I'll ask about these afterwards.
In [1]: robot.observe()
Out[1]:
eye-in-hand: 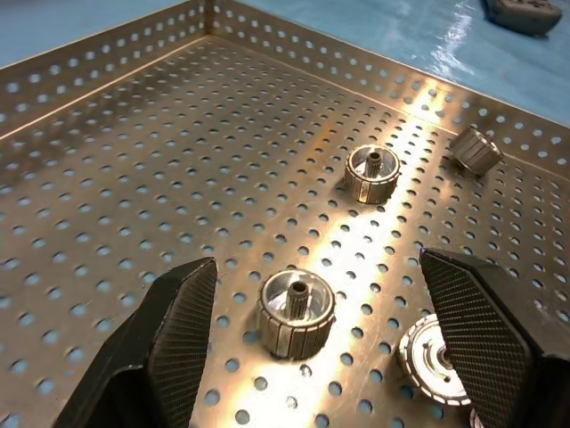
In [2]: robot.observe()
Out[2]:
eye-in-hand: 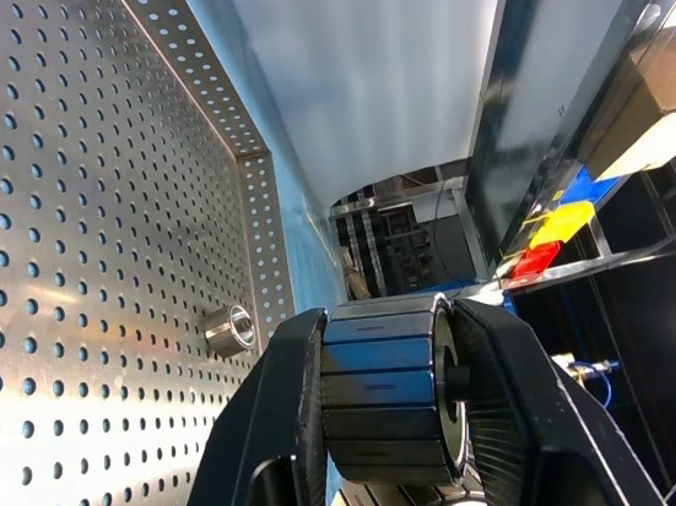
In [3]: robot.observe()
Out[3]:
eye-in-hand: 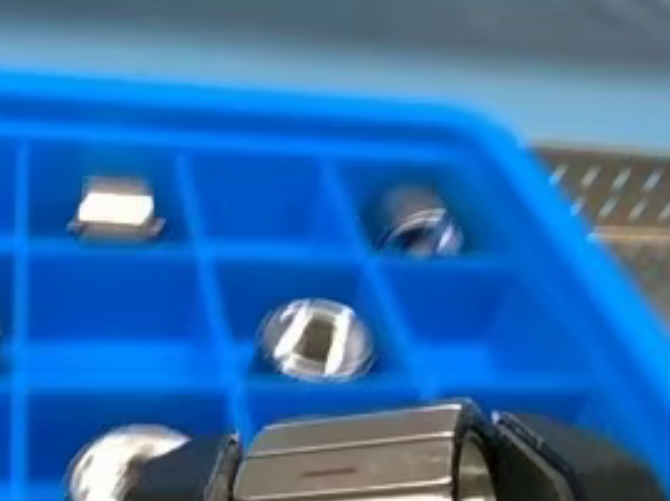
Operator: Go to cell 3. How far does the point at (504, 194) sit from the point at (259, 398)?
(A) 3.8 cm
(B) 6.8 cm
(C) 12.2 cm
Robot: C
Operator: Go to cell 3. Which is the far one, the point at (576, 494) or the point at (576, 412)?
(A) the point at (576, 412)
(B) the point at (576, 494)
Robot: A
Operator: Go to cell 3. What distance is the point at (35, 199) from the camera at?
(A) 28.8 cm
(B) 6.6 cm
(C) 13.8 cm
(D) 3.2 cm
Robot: A
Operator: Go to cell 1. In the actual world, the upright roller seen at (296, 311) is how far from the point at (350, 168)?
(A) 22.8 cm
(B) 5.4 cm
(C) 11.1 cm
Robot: C
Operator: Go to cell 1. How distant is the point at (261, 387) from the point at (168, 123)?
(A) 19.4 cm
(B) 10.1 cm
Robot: A
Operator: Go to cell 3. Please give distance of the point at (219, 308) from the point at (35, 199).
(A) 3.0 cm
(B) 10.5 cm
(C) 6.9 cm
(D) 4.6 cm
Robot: C
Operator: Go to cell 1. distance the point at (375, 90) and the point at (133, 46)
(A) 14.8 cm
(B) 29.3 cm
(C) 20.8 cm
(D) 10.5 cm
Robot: C
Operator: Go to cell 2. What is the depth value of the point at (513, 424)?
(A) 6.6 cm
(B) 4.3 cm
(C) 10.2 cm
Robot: A
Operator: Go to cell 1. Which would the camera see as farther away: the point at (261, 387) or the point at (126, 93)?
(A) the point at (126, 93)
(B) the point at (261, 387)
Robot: A
